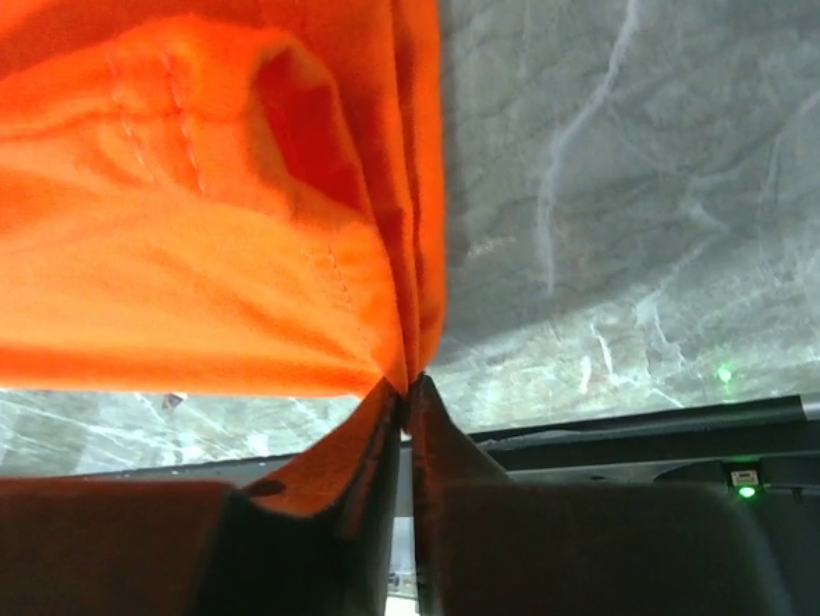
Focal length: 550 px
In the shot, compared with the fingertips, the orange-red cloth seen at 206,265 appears higher.
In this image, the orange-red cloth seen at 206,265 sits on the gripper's left.
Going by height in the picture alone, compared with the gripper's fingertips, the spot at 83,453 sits lower.
